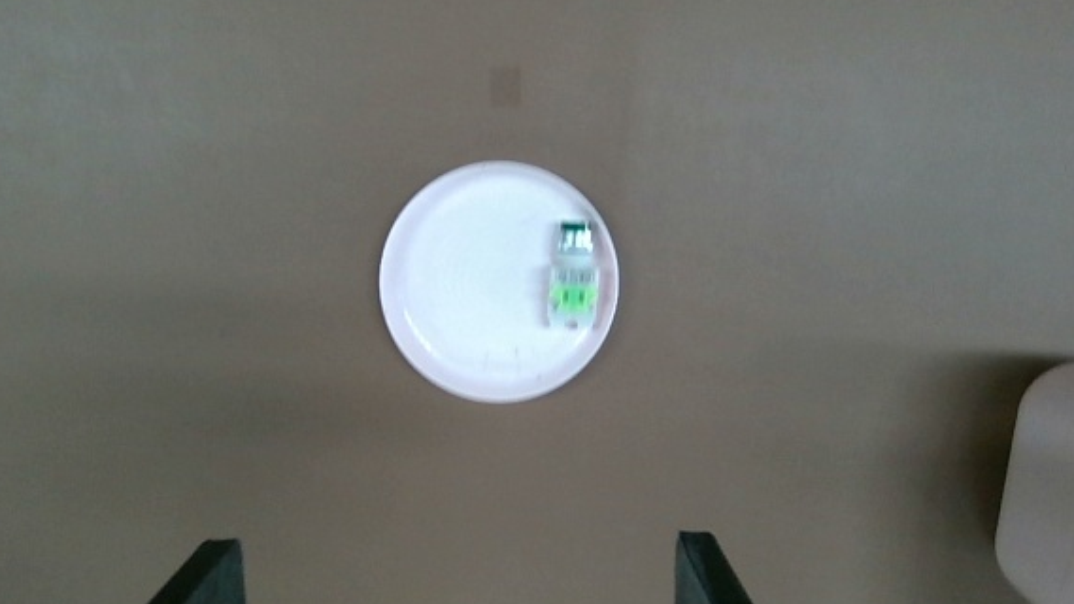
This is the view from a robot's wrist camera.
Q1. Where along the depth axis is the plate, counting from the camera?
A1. about 57.8cm

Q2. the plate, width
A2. about 18.5cm

